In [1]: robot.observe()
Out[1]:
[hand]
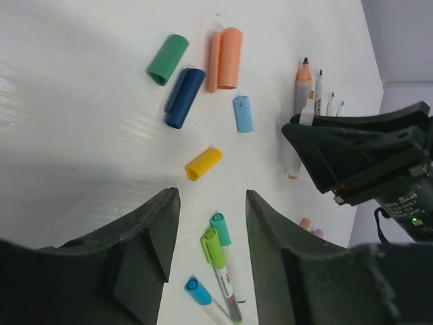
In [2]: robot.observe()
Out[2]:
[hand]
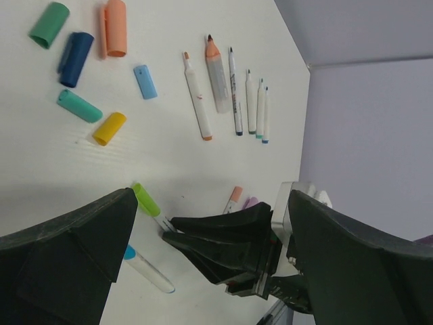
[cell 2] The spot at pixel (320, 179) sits 85.3 cm from the camera.
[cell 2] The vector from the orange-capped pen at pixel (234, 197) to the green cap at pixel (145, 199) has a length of 20.6 cm.
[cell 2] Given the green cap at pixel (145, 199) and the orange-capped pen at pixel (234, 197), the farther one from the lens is the orange-capped pen.
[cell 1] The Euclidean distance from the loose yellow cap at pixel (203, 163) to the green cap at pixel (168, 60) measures 7.5 cm.
